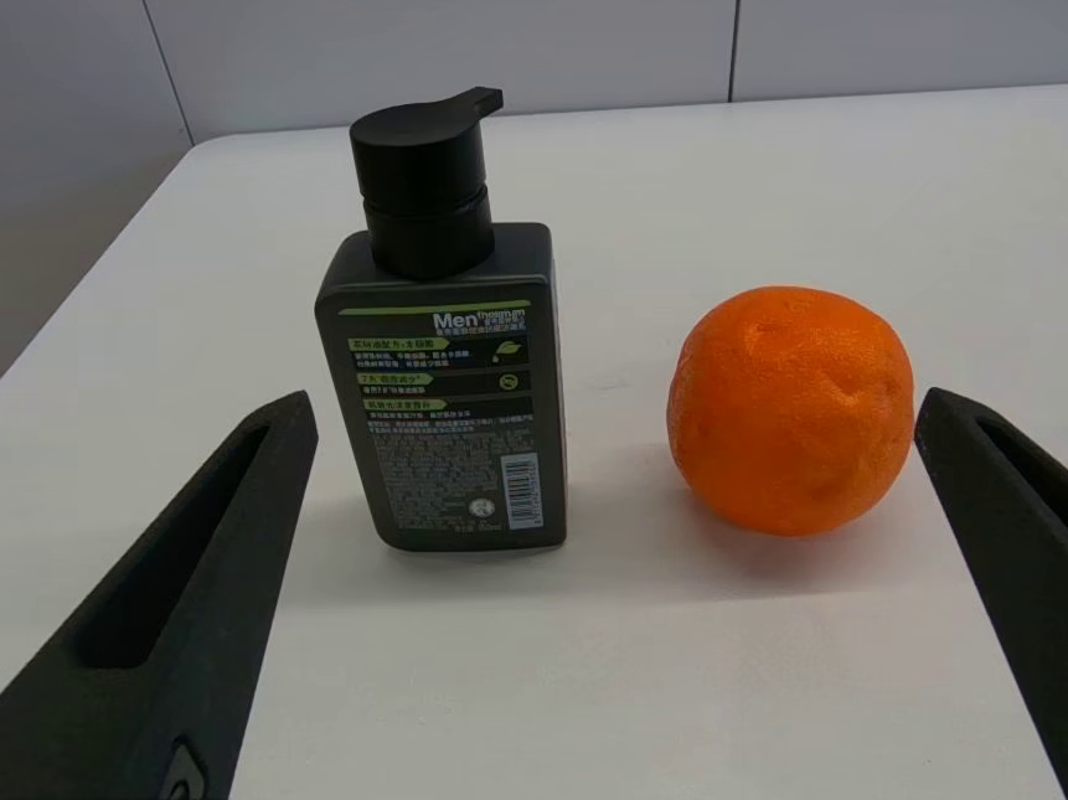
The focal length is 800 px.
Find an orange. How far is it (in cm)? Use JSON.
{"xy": [788, 417], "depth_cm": 22.6}
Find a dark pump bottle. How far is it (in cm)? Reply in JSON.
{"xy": [436, 299], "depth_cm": 20.7}
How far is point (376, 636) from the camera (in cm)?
24.9
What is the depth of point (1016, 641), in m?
0.096
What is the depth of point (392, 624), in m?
0.252
